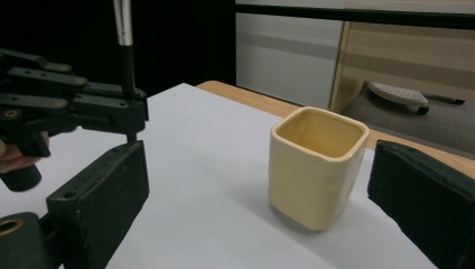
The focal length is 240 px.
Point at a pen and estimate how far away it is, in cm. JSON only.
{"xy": [127, 62], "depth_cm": 13.6}
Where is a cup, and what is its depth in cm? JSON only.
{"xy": [314, 165], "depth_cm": 21.8}
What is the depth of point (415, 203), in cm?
7.4
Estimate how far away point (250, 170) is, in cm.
36.1
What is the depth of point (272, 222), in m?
0.285
